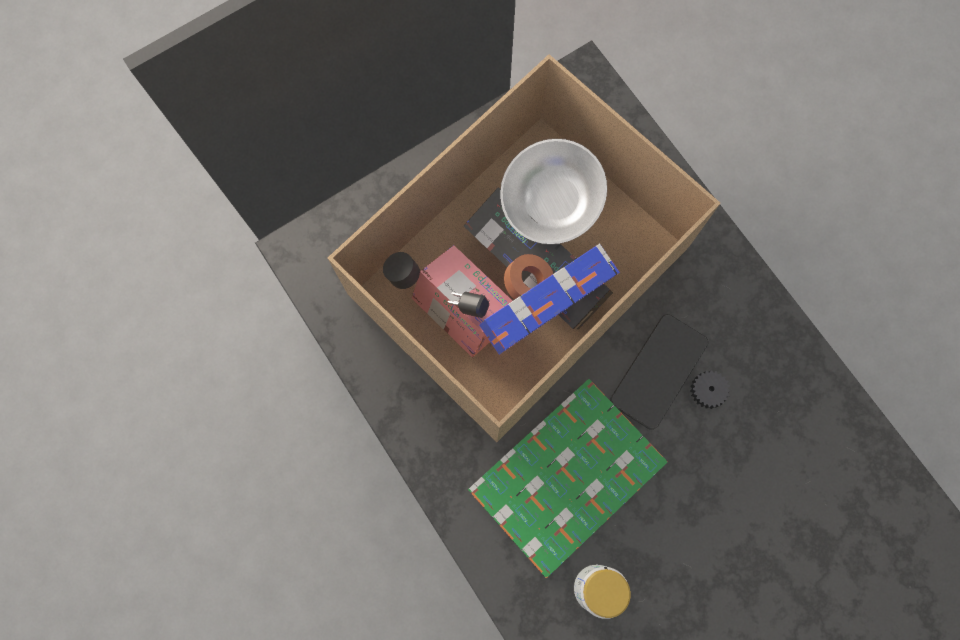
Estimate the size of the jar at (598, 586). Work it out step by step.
Physical size ≈ 6.8 cm
Opposite edges: (582, 570), (623, 611)
Size in the image = sqrt((623 - 582)^2 + (611 - 570)^2) = 58 px
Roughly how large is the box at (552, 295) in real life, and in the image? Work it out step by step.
Physical size ≈ 19.0 cm
Opposite edges: (489, 338), (609, 258)
Size in the image = sqrt((609 - 489)^2 + (338 - 258)^2) = 144 px
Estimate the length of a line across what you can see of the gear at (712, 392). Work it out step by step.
Physical size ≈ 4.9 cm
Opposite edges: (699, 375), (721, 404)
Size in the image = sqrt((721 - 699)^2 + (404 - 375)^2) = 36 px
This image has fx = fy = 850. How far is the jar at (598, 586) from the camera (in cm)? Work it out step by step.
Distance = focal length * physical size / size in the image = 850 * 6.8 / 58 = 99.7 cm
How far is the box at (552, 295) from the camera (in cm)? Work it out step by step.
Distance = focal length * physical size / size in the image = 850 * 19.0 / 144 = 112.2 cm
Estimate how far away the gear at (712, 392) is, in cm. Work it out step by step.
Distance = focal length * physical size / size in the image = 850 * 4.9 / 36 = 115.7 cm
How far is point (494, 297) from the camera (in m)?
1.135
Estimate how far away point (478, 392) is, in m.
1.181
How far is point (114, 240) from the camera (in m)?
2.208
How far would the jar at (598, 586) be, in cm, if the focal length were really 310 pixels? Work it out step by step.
Distance = focal length * physical size / size in the image = 310 * 6.8 / 58 = 36.3 cm
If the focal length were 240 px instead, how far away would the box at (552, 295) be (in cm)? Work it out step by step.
Distance = focal length * physical size / size in the image = 240 * 19.0 / 144 = 31.7 cm
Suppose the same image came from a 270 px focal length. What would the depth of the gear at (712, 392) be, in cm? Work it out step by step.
Distance = focal length * physical size / size in the image = 270 * 4.9 / 36 = 36.8 cm
